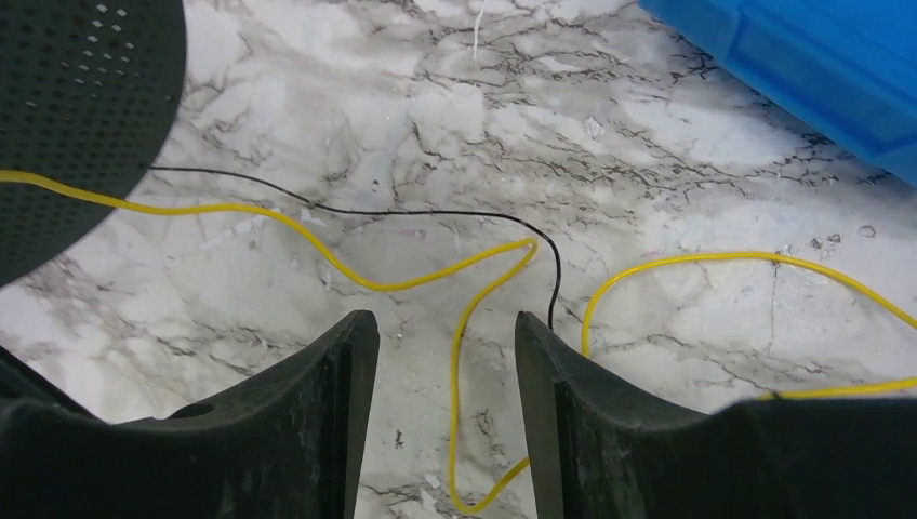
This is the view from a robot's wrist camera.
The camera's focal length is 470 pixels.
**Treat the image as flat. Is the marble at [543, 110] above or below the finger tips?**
above

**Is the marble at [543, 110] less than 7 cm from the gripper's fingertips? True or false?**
false

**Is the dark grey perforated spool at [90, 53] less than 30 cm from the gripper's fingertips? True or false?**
true

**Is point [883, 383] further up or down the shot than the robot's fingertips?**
down

